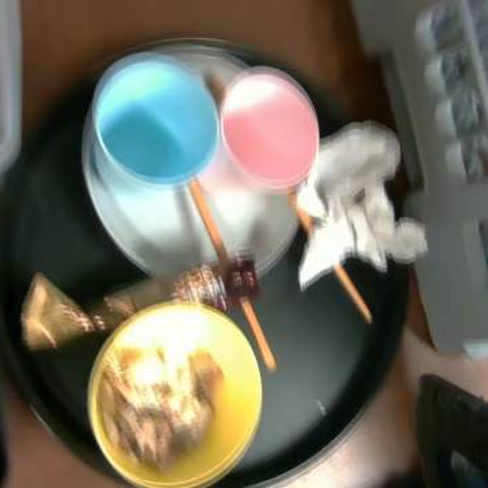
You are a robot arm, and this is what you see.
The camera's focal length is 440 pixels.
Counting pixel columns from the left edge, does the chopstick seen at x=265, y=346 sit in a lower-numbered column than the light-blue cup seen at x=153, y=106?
no

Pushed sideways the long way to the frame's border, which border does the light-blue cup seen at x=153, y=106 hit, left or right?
right

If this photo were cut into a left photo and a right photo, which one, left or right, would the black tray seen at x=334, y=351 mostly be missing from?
left

